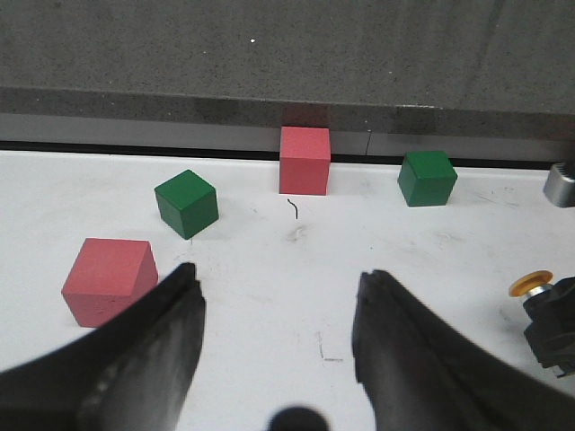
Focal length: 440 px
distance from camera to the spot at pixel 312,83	56 cm
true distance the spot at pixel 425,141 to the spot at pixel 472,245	15 cm
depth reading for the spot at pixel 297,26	68 cm
